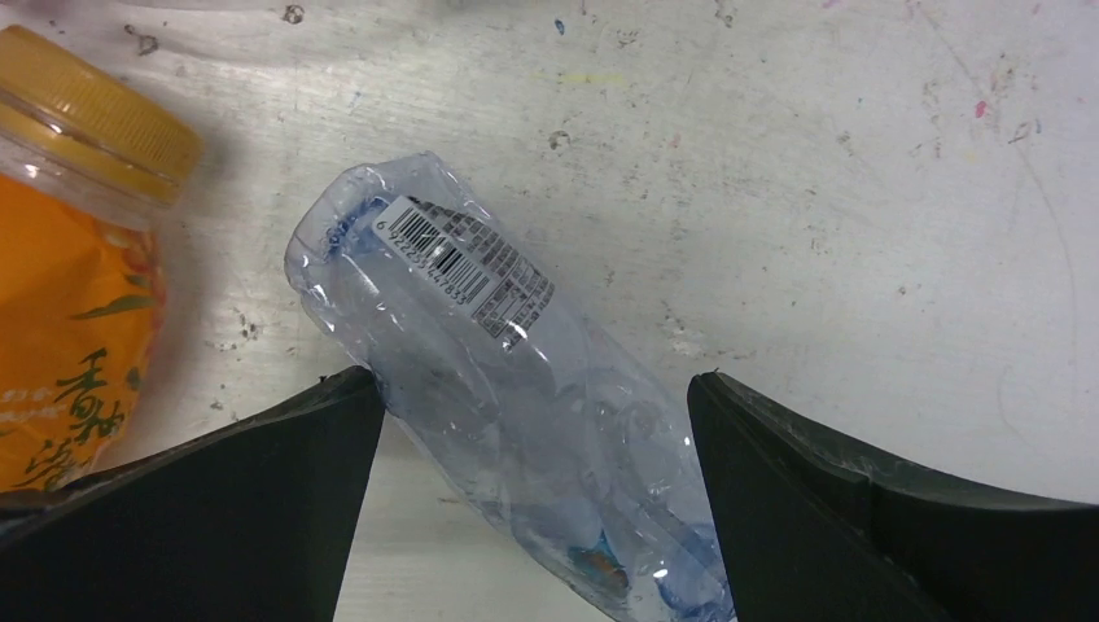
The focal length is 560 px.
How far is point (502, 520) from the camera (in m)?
0.156
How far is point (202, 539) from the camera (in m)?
0.072
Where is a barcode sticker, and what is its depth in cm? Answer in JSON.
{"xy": [474, 268], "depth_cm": 13.3}
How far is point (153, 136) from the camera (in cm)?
11.8
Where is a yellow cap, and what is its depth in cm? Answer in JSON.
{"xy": [70, 110], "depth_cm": 10.8}
